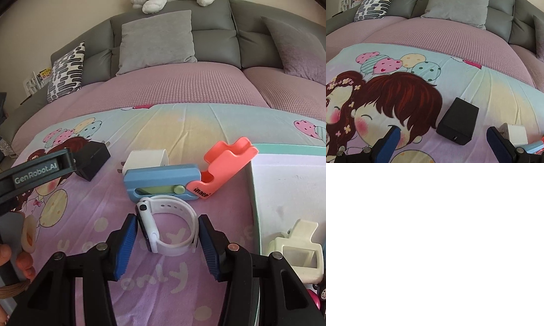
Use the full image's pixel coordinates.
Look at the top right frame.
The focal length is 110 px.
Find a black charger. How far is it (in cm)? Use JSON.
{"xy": [458, 121], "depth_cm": 12.4}
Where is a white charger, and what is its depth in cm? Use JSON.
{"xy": [515, 132], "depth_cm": 12.9}
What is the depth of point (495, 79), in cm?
23.4
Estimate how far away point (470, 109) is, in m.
0.14
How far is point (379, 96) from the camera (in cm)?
15.3
